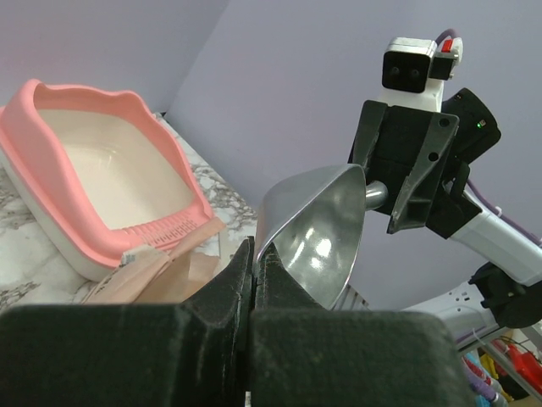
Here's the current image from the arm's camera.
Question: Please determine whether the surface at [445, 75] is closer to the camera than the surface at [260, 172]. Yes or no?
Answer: yes

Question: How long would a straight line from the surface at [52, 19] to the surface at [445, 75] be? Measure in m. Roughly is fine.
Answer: 0.62

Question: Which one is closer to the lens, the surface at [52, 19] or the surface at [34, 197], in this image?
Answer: surface at [34, 197]

